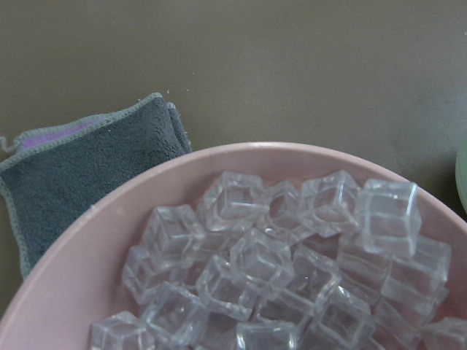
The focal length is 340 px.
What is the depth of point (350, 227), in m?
0.154
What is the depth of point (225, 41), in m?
0.288
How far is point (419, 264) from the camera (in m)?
0.147
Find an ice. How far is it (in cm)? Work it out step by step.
Pixel: (387, 213)
Opposite edges: (385, 253), (390, 181)
Size in pixels = sqrt((390 - 385)^2 + (253 - 181)^2) = 72 px
Actual size ≈ 3.3 cm
Depth = focal length * actual size / size in pixels = 340 * 3.3 / 72 = 15.6 cm
